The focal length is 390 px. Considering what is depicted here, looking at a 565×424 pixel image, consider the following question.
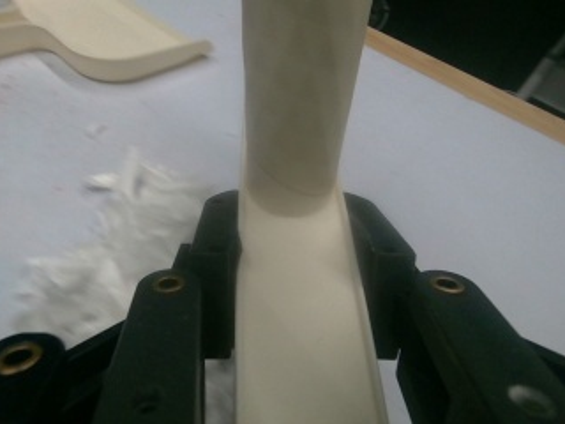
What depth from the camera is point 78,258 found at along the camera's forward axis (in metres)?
0.167

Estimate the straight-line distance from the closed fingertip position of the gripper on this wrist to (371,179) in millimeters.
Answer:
150

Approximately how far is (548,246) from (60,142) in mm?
295

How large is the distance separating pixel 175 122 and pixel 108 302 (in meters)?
0.132

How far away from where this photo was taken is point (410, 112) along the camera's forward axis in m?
0.315

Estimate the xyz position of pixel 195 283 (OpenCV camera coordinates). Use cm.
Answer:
(-1.7, 1.4, 7.2)

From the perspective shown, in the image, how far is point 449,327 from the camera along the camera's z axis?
0.063m

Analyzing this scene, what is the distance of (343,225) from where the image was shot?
0.313 ft

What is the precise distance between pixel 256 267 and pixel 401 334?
33 mm

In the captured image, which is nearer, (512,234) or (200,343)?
(200,343)

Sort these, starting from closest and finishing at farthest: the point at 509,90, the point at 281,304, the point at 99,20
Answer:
the point at 281,304 → the point at 99,20 → the point at 509,90

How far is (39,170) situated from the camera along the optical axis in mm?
196

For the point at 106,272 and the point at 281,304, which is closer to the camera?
the point at 281,304

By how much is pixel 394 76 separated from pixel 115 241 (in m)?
0.284

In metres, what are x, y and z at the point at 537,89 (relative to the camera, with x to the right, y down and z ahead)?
(0.898, -0.434, 1.415)

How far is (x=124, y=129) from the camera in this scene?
232 mm

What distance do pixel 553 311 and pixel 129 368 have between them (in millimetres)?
226

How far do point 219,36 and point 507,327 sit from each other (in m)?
0.339

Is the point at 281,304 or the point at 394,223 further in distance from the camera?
the point at 394,223

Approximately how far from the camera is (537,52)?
1373 mm

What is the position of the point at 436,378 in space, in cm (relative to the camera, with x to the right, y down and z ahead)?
(2.5, 2.7, 6.5)

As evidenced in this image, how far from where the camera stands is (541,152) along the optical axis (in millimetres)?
314

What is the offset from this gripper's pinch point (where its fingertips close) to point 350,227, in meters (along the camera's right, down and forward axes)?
(0.016, -0.003, -0.017)

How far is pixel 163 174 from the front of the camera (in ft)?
0.701

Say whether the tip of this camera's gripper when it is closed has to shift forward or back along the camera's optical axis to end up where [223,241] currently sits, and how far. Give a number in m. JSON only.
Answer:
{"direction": "back", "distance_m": 0.029}

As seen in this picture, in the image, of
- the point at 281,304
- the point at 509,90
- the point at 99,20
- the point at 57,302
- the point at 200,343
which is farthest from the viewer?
the point at 509,90

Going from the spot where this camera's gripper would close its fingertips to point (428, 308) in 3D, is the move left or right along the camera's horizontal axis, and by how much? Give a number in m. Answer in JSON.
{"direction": "right", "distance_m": 0.024}
